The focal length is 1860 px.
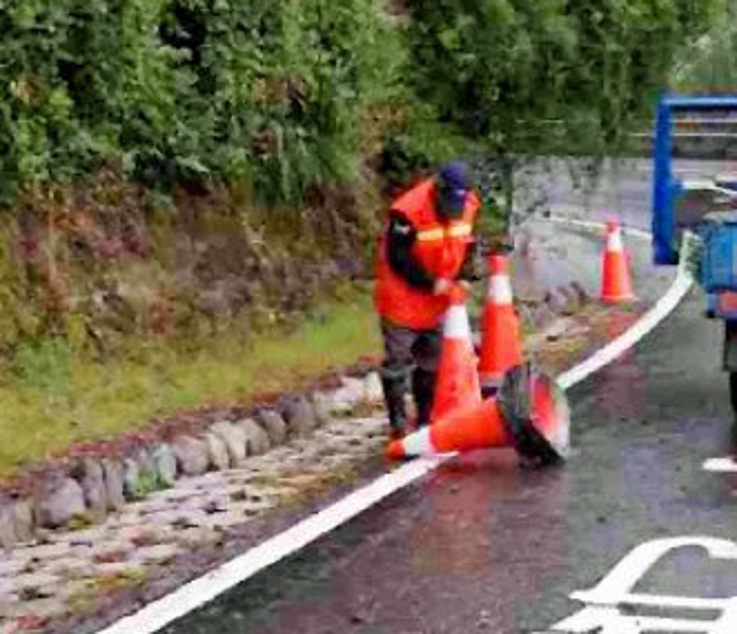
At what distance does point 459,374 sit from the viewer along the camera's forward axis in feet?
32.2

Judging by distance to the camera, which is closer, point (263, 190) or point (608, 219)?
point (263, 190)

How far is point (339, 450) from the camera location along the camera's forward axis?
32.1 ft

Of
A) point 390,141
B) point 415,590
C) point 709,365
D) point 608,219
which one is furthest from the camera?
point 608,219

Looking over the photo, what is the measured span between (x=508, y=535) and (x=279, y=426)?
8.63 feet

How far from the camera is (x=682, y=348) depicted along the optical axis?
1339cm

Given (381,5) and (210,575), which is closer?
(210,575)

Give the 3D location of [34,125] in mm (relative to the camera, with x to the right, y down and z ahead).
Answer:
(-1826, -1041, 10306)

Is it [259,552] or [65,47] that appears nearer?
[259,552]

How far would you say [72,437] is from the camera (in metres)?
9.09

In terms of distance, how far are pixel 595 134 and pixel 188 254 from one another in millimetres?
5387

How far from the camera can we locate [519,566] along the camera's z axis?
23.5 feet

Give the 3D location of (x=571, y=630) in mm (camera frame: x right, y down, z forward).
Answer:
(684, 1058, 6235)

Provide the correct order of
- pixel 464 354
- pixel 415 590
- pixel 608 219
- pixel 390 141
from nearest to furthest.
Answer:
pixel 415 590 → pixel 464 354 → pixel 390 141 → pixel 608 219

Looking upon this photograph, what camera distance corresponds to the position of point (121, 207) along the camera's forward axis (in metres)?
11.6

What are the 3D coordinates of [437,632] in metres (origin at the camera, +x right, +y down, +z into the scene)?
(0.24, 1.08, 6.31)

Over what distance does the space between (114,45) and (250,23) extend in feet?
5.68

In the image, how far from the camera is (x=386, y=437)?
1014 centimetres

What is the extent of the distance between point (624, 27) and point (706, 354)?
3221mm

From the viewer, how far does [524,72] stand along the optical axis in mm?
15395

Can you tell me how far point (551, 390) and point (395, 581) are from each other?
2628mm

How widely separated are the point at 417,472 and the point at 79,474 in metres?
1.71

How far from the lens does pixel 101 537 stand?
782 centimetres
